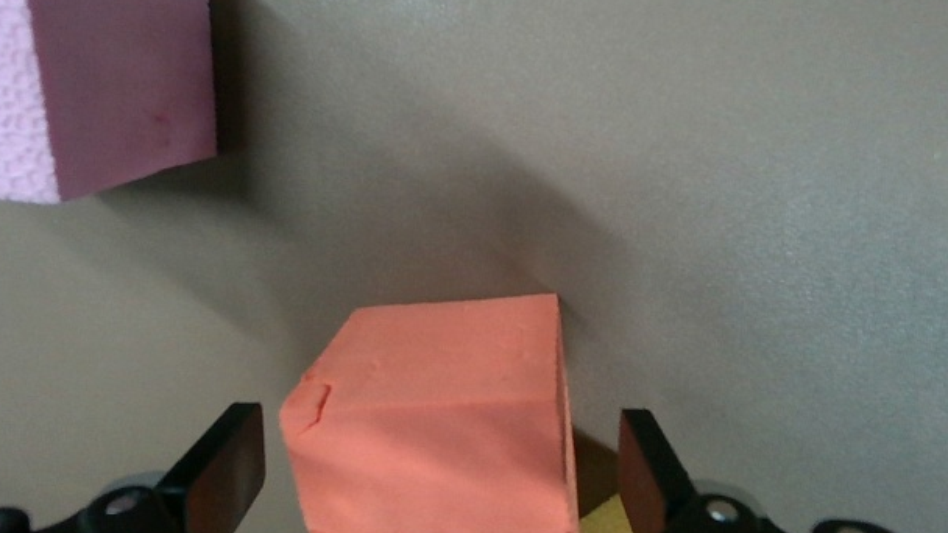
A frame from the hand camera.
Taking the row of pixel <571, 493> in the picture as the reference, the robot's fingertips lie above it.
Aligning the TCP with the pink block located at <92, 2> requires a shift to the left.
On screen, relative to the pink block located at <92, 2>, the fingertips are lower.
